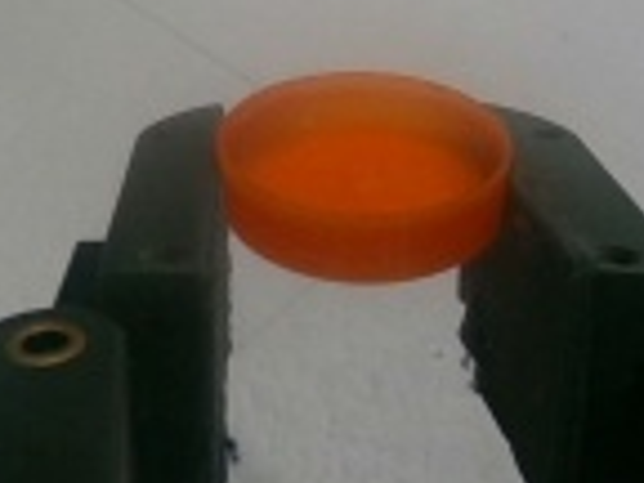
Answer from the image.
- Which is the more distant of the spot at (543, 181) and the spot at (547, 24)? Tell me briefly.
- The more distant is the spot at (547, 24).
- How far does the camera sit from the spot at (632, 440) (cm)? Tell me briefly.
- 7.9 cm.
- What's the distance to the spot at (561, 409) from the camera position (cm)? Tell me briefly.
- It's 7.9 cm away.
- Estimate the distance that separates the spot at (623, 167) and the spot at (543, 181). Report lengths in cm. Tell me briefly.
- roughly 11.4 cm
- Which lies at a shorter distance from the camera: the spot at (64, 234) or the spot at (556, 431)? Tell me briefly.
- The spot at (556, 431) is closer to the camera.
